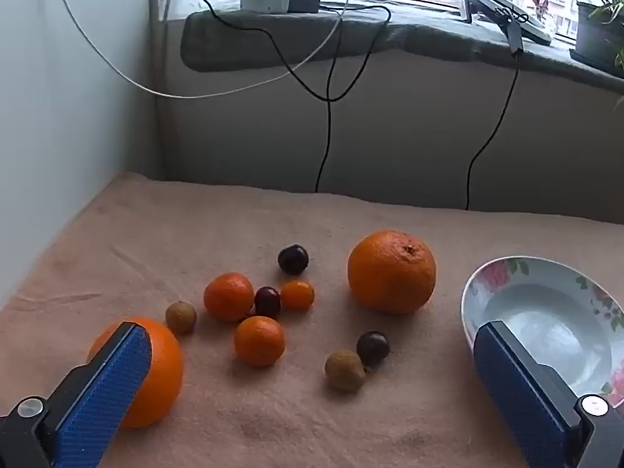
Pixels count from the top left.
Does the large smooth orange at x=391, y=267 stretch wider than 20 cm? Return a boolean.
False
